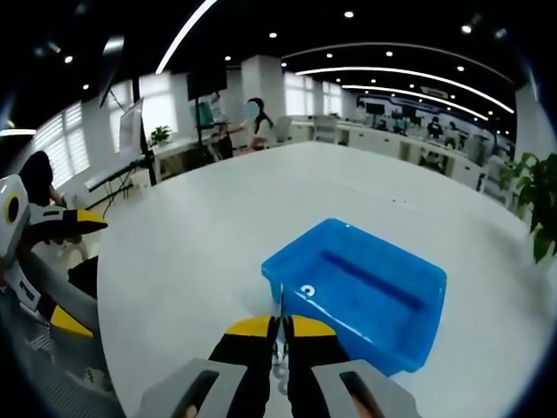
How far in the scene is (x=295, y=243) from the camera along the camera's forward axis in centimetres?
19.9

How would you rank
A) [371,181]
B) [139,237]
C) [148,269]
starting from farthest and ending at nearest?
[371,181] → [139,237] → [148,269]

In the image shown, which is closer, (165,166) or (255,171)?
(255,171)

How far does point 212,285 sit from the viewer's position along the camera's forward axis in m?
0.208

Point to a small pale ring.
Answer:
(307, 292)

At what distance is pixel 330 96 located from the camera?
505.4 centimetres

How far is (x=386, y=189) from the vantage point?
44.3cm

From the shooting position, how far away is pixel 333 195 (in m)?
0.414

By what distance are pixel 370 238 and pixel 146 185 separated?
62.2 cm

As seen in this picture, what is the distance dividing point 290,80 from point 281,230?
570.3 cm

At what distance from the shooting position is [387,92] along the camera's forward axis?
4.090 meters

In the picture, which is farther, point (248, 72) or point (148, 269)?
point (248, 72)

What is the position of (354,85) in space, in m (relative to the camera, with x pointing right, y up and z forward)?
(2.359, 3.976, 4.701)

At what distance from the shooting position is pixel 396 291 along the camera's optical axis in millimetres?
173

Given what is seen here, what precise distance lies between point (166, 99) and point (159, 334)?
4.643 m

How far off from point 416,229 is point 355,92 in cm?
629.8

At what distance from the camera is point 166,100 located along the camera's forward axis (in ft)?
10.324

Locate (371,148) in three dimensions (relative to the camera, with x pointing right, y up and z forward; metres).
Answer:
(1.271, 0.860, 2.269)
